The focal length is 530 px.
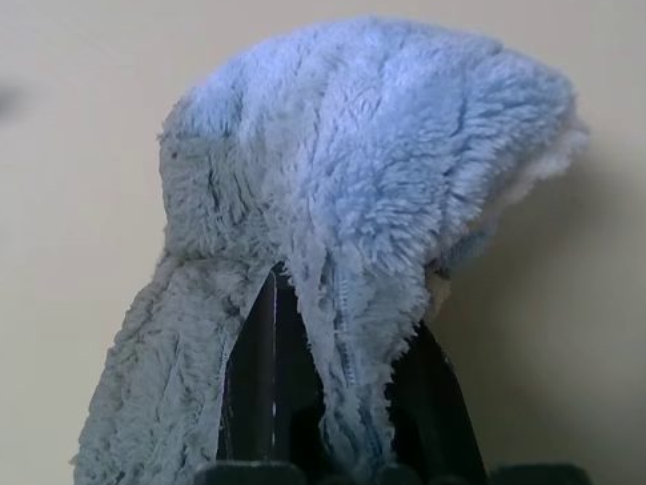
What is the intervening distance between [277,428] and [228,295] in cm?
4.9

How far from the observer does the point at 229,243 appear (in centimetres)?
12.4

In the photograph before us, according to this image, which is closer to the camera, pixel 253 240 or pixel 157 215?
pixel 253 240

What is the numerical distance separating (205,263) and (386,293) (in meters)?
0.058

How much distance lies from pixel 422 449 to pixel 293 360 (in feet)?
0.080

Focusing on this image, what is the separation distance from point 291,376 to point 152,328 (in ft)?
0.177

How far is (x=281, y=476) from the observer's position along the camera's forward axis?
2.53 inches

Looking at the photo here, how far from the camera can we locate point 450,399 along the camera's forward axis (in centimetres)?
8.2

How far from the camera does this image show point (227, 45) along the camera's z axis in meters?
0.228

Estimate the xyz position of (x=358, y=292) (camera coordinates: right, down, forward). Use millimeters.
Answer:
(6, 8, 85)

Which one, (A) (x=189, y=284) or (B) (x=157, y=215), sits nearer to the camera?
(A) (x=189, y=284)

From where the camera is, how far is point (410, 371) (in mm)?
86

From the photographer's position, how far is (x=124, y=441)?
0.114 meters

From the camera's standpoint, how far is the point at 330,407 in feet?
0.270

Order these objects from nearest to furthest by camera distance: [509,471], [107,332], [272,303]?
[509,471] → [272,303] → [107,332]

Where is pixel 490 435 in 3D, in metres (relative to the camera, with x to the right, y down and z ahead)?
(0.044, 0.050, 0.140)

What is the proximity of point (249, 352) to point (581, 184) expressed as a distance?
0.110m

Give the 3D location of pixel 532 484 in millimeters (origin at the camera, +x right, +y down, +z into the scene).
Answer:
(25, 29, 64)

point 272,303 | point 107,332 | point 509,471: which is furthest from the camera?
point 107,332

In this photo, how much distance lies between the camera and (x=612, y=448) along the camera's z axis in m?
0.130

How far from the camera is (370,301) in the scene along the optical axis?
0.085 meters

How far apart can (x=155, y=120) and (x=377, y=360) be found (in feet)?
0.604
